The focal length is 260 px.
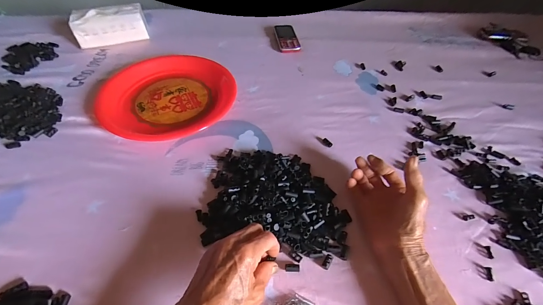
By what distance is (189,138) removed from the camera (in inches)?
18.62

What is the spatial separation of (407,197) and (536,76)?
0.572 m

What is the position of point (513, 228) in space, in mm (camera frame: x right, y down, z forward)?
(340, 107, 369)

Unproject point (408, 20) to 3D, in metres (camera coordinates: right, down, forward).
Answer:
(0.409, -0.396, 0.788)

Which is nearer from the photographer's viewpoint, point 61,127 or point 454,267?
point 454,267

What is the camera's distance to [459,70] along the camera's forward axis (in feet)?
2.025

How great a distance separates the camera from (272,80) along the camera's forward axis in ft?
1.922

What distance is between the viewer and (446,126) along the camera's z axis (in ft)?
1.626

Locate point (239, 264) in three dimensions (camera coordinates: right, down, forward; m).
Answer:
(-0.031, 0.111, 0.260)

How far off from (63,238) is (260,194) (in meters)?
0.268

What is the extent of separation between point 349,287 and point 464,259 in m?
0.164

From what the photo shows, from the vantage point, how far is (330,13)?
0.792 meters

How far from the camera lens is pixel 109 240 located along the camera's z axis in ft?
1.151

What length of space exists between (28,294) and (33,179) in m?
0.184

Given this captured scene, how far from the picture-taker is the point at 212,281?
255mm

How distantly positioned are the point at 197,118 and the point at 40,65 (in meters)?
0.443

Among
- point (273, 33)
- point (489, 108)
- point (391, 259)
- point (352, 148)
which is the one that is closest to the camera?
point (391, 259)

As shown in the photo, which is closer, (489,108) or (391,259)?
(391,259)

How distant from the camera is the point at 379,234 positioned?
0.336 meters

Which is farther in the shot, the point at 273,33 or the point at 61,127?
the point at 273,33

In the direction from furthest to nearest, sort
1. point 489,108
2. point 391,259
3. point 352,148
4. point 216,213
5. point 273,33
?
point 273,33 → point 489,108 → point 352,148 → point 216,213 → point 391,259

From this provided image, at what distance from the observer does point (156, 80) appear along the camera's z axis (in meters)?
0.565

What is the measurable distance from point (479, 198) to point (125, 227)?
0.521 metres
